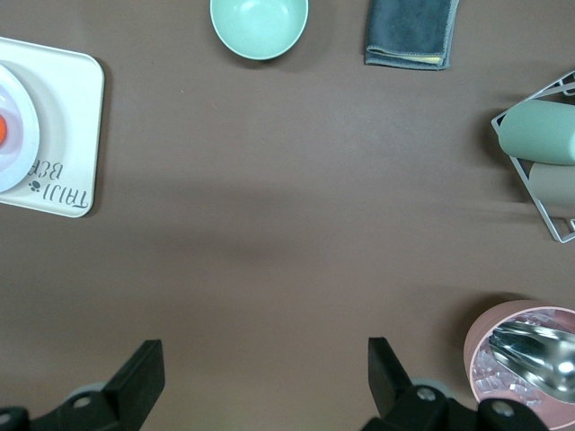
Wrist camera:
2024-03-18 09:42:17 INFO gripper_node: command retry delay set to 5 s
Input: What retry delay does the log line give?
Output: The retry delay is 5 s.
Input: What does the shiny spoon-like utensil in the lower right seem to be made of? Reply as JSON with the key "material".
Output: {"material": "metal"}
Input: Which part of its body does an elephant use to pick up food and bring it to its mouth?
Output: Its trunk
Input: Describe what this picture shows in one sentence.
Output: A brown tabletop seen from above, with a white tray holding a round dish on the left, a mint green bowl and a folded dark cloth at the top, a rack with two cups on the right, a pink bowl with a shiny metal utensil in the lower right, and two black gripper fingers at the bottom edge.
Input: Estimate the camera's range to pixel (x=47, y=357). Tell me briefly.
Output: Somewhere near 0.648 meters.
